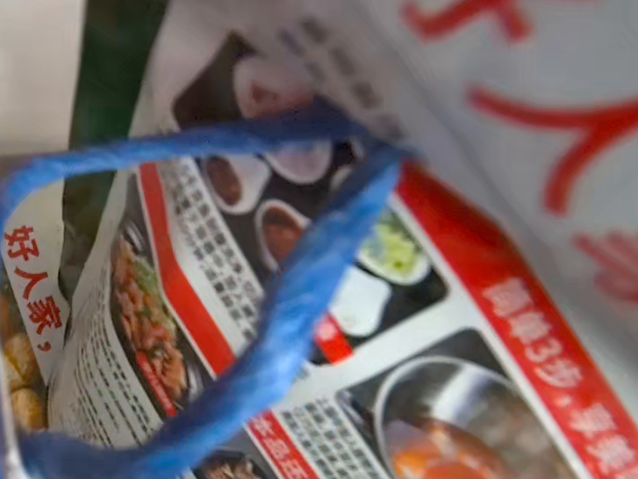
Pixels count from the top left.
Depth of the point at (502, 345) from the viewer? Answer: 9.5 cm
Any idea how far the point at (349, 468) is from the point at (502, 345)? Answer: 3.0 cm
What is the distance between the camera and the point at (568, 373)? Answer: 9.4 cm
Depth to the point at (480, 287), please. Answer: 9.2 cm
